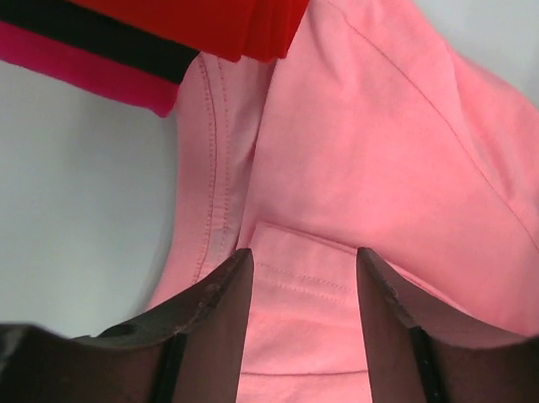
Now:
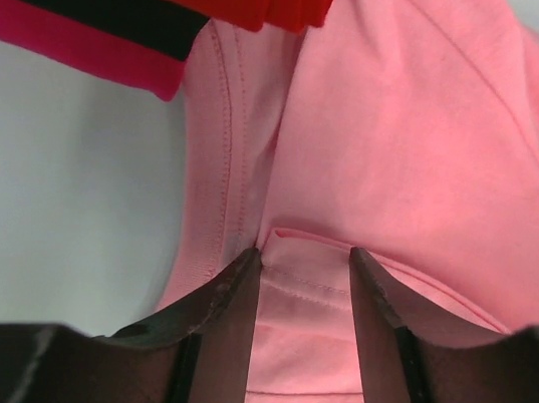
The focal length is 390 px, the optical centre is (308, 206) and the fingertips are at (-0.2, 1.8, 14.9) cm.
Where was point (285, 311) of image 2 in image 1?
[266, 298]
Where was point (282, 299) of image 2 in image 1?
[264, 288]
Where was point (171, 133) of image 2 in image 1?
[164, 146]
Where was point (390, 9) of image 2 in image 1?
[345, 42]
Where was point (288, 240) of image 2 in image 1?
[268, 236]
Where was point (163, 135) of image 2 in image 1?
[157, 147]
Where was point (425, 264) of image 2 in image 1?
[387, 256]
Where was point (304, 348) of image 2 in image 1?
[283, 332]
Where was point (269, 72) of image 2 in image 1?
[247, 94]
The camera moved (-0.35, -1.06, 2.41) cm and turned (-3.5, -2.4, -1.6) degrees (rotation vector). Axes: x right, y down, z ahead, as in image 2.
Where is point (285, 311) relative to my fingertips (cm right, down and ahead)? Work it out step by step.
Same point in image 1: (266, 298)
Lens distortion: small
Without the rotation = (266, 298) rotated by (3.5, 2.4, 1.6) degrees = (281, 272)
Parallax in y = 272 − 311 = -39 px
Pixels from centre = 272 − 206 = 66 px
Depth = (focal length × move down − pixels from centre × move ahead) / parallax = (390 × (-1.06) − 66 × 2.41) / (-39) = (-413.4 − 159.06) / (-39) = -572.46 / (-39) = 14.7 cm
Right of the camera = (x − centre x) × depth / focal length = (285 − 308) × 14.7 / 390 = -0.9 cm
Down from the camera = (y − centre y) × depth / focal length = (311 − 206) × 14.7 / 390 = 4.0 cm
From the fingertips = (right, down, depth) − fingertips = (-0.9, 4.0, 14.7) − (-0.2, 1.8, 14.9) = (-0.7, 2.2, -0.2) cm
Is that point where the fingertips would close? maybe
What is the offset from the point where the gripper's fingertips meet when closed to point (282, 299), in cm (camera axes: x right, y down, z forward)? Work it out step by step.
Same point in image 1: (264, 288)
Lens distortion: small
Without the rotation = (264, 288) rotated by (3.5, 2.4, 1.6) degrees = (279, 262)
Parallax in y = 262 − 299 = -37 px
Pixels from centre = 262 − 206 = 56 px
Depth = (focal length × move down − pixels from centre × move ahead) / parallax = (390 × (-1.06) − 56 × 2.41) / (-37) = (-413.4 − 134.96) / (-37) = -548.36 / (-37) = 14.8 cm
Right of the camera = (x − centre x) × depth / focal length = (282 − 308) × 14.8 / 390 = -1.0 cm
Down from the camera = (y − centre y) × depth / focal length = (299 − 206) × 14.8 / 390 = 3.5 cm
From the fingertips = (right, down, depth) − fingertips = (-1.0, 3.5, 14.8) − (-0.2, 1.8, 14.9) = (-0.8, 1.7, -0.1) cm
Is that point where the fingertips would close? maybe
